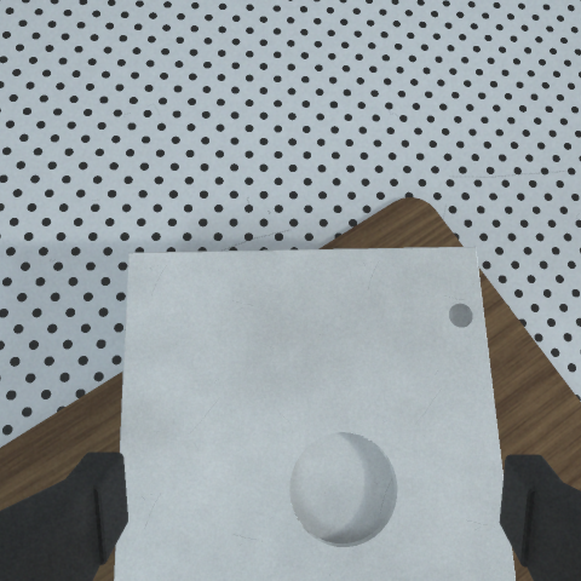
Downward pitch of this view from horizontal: 76°
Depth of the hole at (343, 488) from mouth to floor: 0.6 cm
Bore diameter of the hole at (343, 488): 4.1 cm
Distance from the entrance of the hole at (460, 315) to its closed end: 0.5 cm
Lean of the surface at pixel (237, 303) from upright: 90°
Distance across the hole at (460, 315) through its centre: 1.0 cm
